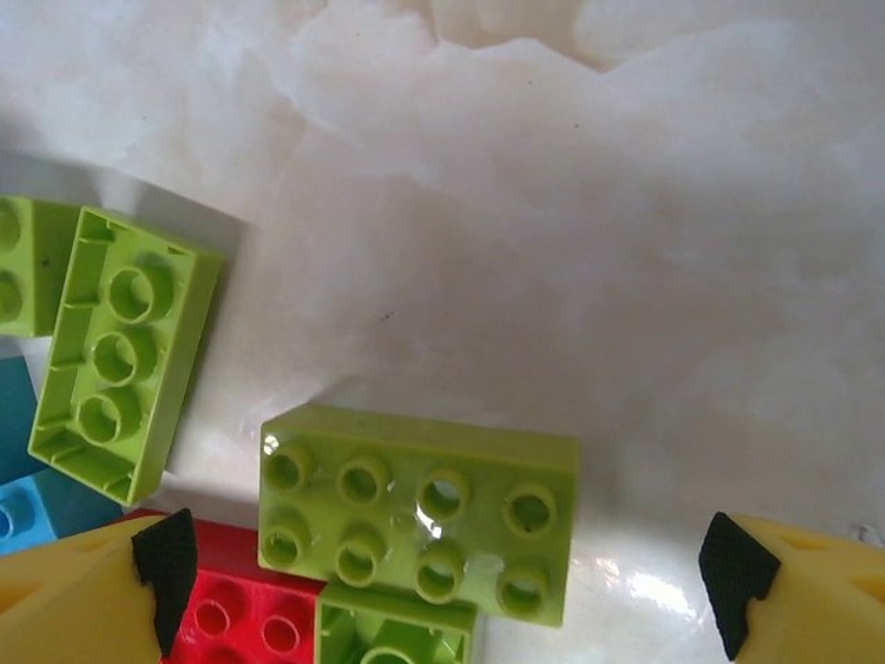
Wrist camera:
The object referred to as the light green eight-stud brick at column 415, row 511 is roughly 6.3 centimetres long.
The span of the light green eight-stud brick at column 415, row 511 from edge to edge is 3.4 centimetres.
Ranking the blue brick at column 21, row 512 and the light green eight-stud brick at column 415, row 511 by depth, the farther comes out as the blue brick.
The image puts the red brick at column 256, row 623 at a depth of 11.9 centimetres.
